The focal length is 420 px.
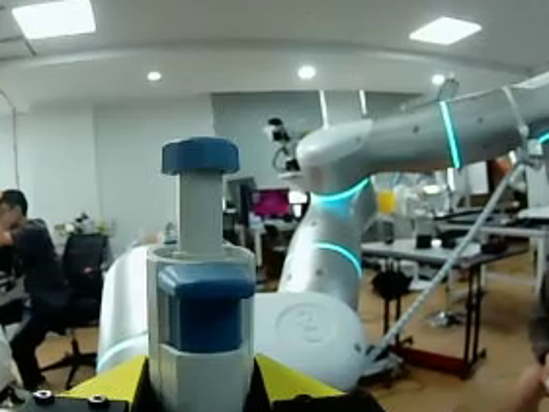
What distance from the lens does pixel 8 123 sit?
4359 mm

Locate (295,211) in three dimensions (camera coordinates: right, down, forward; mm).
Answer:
(294, 80, 5628)

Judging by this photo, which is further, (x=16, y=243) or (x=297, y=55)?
(x=297, y=55)

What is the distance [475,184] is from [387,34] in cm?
304.6

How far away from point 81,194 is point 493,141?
4.928 metres

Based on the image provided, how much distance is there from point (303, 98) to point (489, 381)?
185.20 inches

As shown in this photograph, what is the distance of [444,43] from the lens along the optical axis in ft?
14.525

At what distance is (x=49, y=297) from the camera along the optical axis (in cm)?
214.3

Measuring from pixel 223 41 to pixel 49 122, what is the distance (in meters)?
2.499

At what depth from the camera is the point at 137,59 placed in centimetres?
368.9

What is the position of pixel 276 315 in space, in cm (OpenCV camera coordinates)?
(0.3, 8.1, 30.1)

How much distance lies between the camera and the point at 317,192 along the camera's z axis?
0.627 metres

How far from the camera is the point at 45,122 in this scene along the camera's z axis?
4.543 meters

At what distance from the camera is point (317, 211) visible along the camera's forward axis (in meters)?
0.582

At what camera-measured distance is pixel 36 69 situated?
10.875ft

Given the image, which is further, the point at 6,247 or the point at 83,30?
the point at 83,30

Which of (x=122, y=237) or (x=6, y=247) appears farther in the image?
(x=122, y=237)

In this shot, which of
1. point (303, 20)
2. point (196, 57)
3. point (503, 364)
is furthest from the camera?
point (196, 57)

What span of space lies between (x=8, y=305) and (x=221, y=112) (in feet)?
12.775

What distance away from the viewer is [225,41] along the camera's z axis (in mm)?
3796

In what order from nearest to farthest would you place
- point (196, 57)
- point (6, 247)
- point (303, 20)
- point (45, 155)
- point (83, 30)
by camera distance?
point (6, 247) → point (83, 30) → point (303, 20) → point (196, 57) → point (45, 155)

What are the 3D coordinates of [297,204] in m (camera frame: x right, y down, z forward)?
(0.323, -0.025, 5.676)

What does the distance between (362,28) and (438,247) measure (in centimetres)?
238.2
